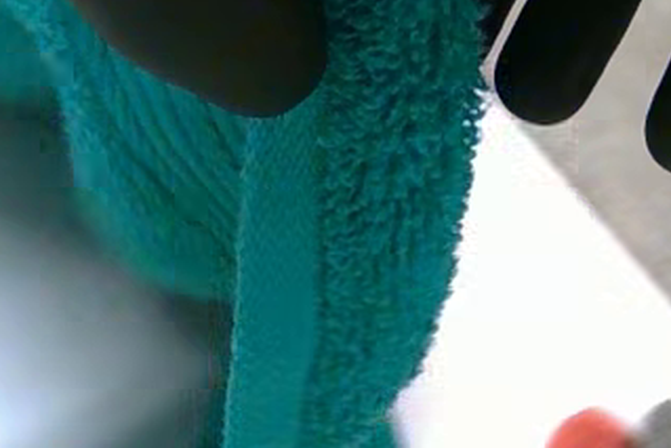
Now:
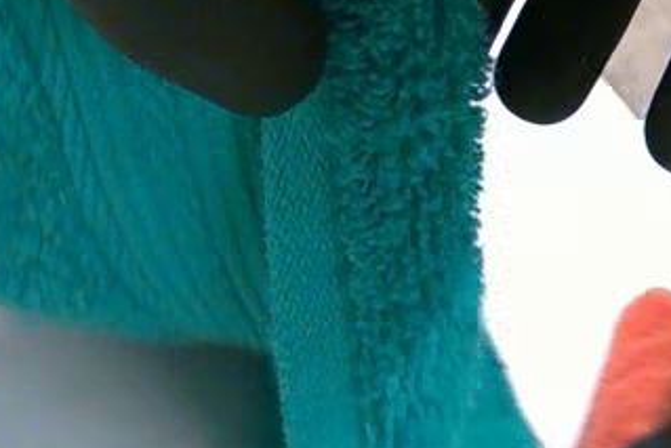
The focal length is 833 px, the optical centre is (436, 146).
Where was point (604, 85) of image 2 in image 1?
[568, 189]
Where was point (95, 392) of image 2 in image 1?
out of view
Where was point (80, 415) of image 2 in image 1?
out of view
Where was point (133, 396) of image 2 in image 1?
out of view
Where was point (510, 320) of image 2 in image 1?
out of view
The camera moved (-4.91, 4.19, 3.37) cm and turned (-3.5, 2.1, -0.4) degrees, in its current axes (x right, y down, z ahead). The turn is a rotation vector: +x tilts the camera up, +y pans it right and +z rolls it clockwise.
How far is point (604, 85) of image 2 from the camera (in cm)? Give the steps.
Same point in image 1: (568, 189)
Lens distortion: small
Corrected for the turn = (568, 189) rotated by (3.5, -2.1, 0.4) degrees = (537, 139)
Parallax in x = 537 - 604 = -67 px
Pixels from centre = 537 - 436 = 101 px
Depth = (focal length × move right - pixels from centre × move ahead) / parallax = (833 × (-4.91) - 101 × 3.37) / (-67) = (-4090.03 - 340.37) / (-67) = -4430.4 / (-67) = 66.1 cm
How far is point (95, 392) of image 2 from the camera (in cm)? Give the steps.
Same point in image 1: out of view, so can't triangulate
Depth by eye ≈ 21.6 cm
